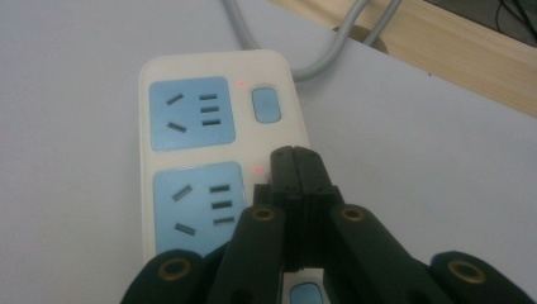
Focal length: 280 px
The width of the blue switch located at column 265, row 105 is 0.5 in.
The z-distance from the camera to the strip located at column 190, row 70 is 5.0 in.
